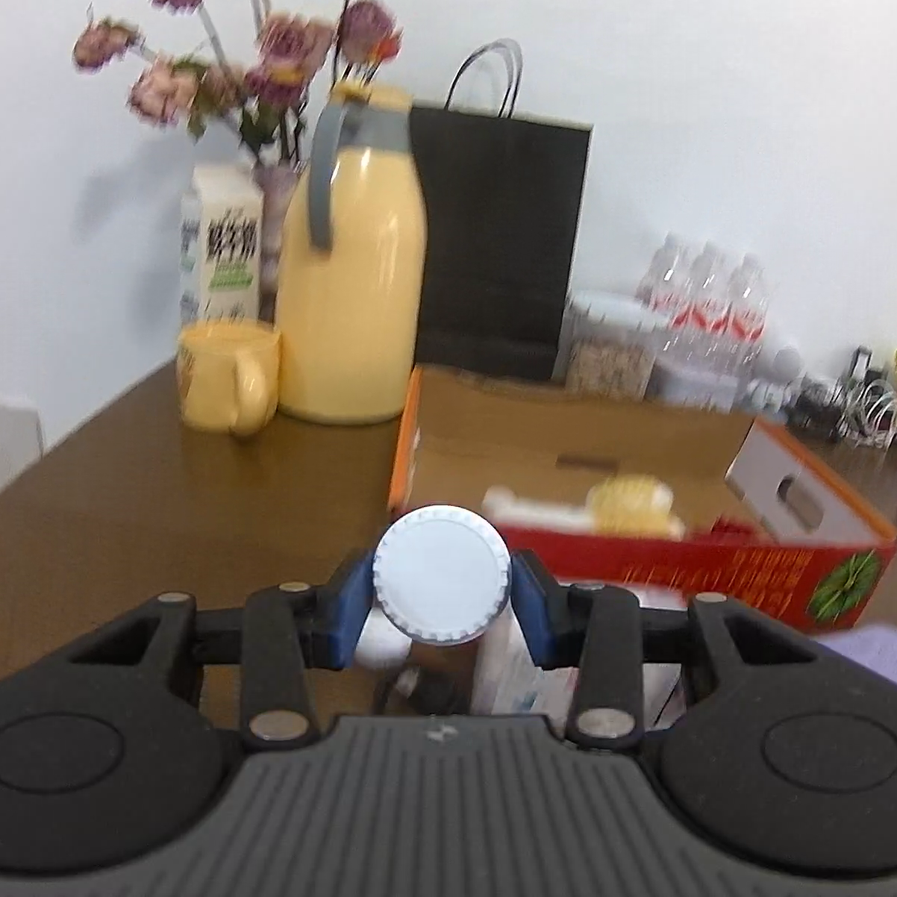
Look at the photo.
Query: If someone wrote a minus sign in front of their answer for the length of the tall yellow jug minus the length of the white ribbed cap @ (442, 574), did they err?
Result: yes
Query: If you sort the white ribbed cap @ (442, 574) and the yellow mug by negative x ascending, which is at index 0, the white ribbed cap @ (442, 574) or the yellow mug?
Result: the white ribbed cap
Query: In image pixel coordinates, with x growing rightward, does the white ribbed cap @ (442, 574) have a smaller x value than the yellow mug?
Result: no
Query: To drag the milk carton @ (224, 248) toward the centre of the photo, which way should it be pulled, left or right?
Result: right
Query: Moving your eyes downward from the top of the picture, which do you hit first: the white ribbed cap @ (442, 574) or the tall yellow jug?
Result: the tall yellow jug
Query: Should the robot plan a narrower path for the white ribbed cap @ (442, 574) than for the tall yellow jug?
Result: yes
